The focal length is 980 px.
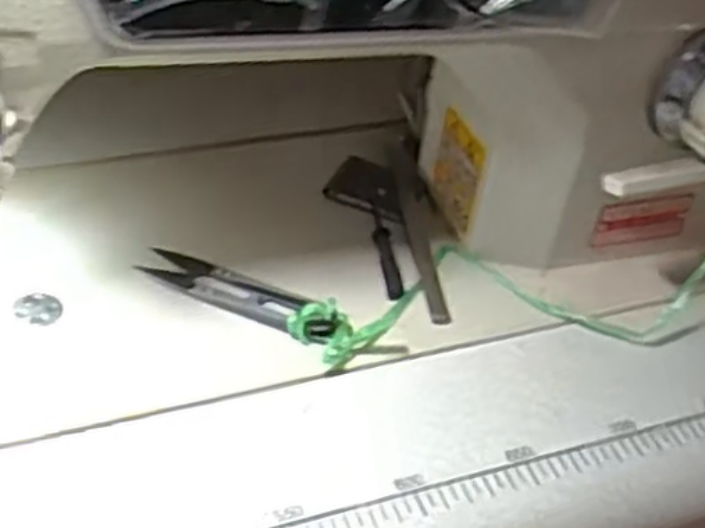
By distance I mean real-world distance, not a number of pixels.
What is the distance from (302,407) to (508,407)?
8.7cm

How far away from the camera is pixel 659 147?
0.439 meters

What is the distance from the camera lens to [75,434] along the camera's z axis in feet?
1.285

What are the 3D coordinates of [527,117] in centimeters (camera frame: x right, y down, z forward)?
(7.8, -6.5, 43.7)

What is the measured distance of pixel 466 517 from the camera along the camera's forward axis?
379mm

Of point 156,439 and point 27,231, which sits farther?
point 27,231

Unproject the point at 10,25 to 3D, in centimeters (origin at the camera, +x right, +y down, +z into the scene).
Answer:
(-11.2, -7.8, 32.4)

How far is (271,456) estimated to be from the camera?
390 millimetres

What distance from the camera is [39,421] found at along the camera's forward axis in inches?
15.43

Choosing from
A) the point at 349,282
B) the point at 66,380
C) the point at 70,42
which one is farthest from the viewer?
the point at 349,282

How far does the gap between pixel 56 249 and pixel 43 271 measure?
0.052 feet

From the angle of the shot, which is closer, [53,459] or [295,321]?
[53,459]

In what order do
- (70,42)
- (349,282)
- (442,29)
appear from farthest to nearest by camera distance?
(349,282), (442,29), (70,42)

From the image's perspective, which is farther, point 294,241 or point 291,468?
point 294,241

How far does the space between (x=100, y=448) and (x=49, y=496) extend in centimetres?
2.7

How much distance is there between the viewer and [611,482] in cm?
39.3

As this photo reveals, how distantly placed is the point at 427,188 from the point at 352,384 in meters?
0.139

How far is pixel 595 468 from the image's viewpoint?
0.398m

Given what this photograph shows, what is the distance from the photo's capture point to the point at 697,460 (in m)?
0.402

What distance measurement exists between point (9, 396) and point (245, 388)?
95mm

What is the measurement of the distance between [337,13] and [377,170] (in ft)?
0.570

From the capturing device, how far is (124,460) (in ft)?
1.267

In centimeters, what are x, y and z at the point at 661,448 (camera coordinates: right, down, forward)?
(12.8, 7.6, 40.6)
